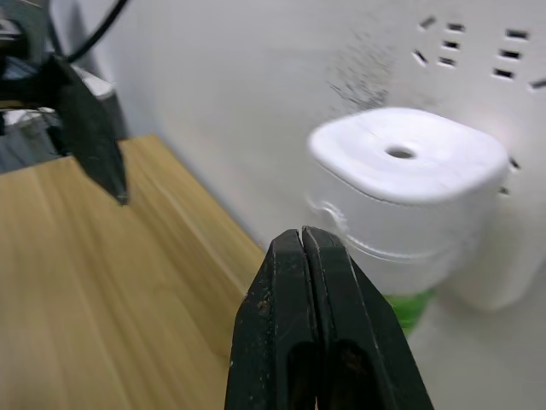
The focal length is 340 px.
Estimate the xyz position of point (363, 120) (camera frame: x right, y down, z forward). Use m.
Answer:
(0.038, -0.035, 0.139)

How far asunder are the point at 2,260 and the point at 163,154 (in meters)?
0.27

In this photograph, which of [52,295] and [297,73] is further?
[52,295]

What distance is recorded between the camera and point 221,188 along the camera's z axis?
459 millimetres

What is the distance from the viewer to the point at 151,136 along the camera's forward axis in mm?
599

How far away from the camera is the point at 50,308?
1.098 ft

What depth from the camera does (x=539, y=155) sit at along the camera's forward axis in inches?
4.68

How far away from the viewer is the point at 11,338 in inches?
12.16

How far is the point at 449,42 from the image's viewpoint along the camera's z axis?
0.430 feet

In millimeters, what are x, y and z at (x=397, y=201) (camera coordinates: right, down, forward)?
(37, -1, 100)

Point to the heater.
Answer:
(409, 184)

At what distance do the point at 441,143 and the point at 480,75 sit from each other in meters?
0.03

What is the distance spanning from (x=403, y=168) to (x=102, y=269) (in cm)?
36.5

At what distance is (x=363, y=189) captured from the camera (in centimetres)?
10.3

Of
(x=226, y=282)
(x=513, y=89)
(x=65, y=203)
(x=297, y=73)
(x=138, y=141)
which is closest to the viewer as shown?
(x=513, y=89)

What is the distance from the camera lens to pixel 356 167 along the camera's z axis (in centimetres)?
10.9

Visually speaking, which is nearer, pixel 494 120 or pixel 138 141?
pixel 494 120

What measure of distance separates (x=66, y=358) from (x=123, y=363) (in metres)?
0.05
